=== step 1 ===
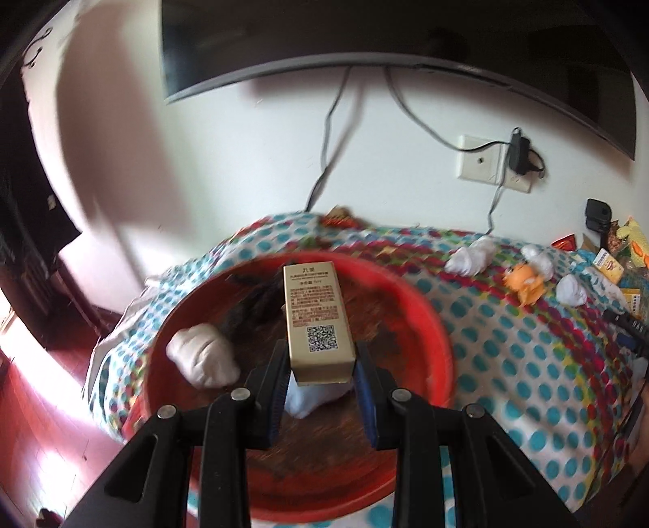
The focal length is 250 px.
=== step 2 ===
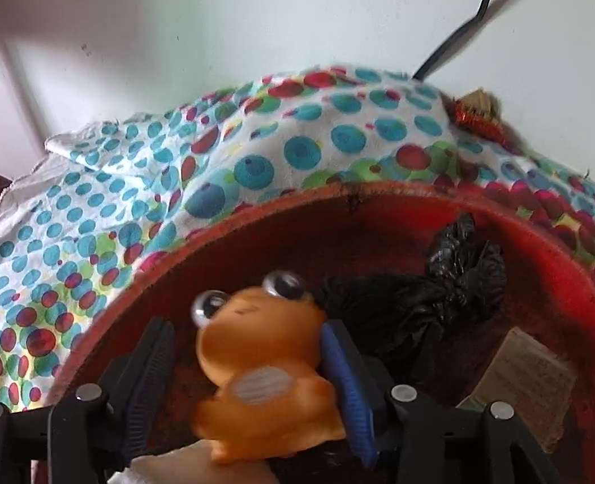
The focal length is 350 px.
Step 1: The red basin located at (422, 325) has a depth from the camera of 26.9 cm.
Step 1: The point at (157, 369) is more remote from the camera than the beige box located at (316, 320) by 10.0 cm.
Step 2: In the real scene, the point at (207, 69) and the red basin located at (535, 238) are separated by 37.6 cm, point to point.
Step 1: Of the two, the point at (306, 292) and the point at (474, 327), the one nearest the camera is the point at (306, 292).
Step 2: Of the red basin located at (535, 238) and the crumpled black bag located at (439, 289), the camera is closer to the crumpled black bag.
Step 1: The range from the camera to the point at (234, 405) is 6.8 cm.
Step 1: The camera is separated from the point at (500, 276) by 34.6 cm.
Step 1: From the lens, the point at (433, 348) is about 24.1 cm away.
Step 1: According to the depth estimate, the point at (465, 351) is 25.0 cm from the camera.
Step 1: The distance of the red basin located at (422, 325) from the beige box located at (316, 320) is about 19.0 cm.
